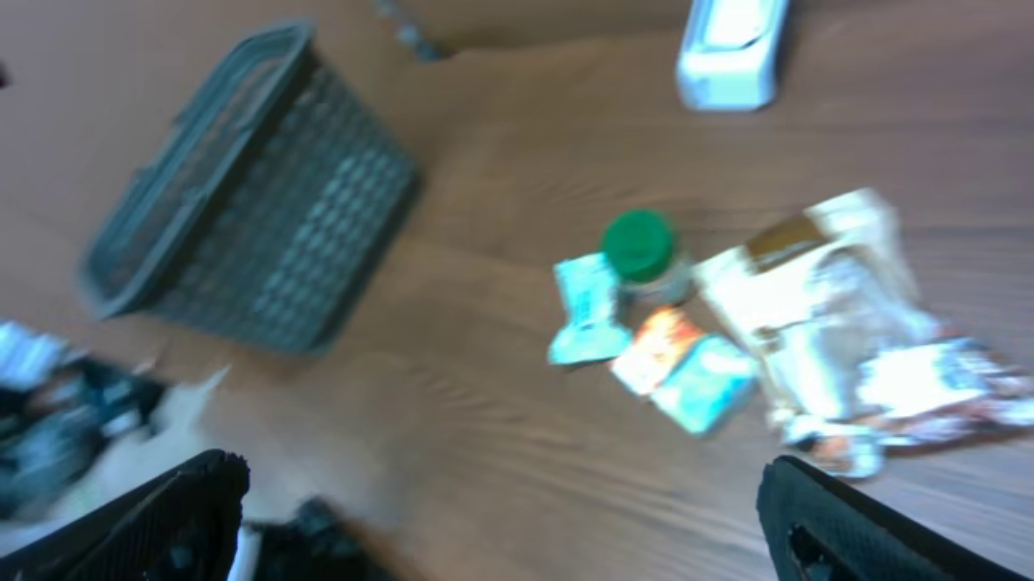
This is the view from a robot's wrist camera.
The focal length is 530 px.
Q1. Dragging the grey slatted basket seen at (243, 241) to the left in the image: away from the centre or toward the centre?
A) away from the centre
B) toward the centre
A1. A)

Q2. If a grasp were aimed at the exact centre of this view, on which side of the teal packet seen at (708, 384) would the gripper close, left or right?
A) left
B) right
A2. A)

